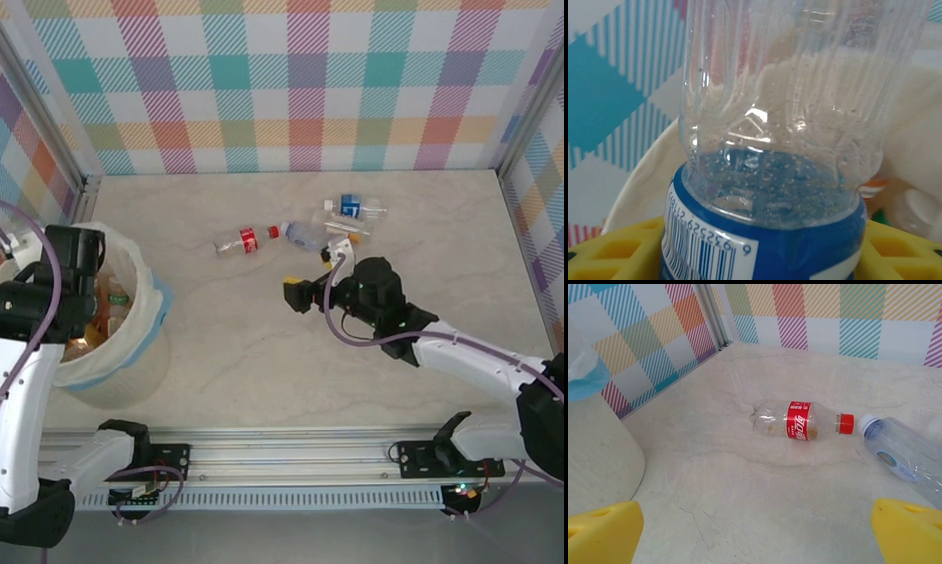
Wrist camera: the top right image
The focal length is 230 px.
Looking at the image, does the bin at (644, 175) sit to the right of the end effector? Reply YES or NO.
NO

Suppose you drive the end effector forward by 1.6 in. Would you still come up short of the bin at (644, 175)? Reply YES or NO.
YES

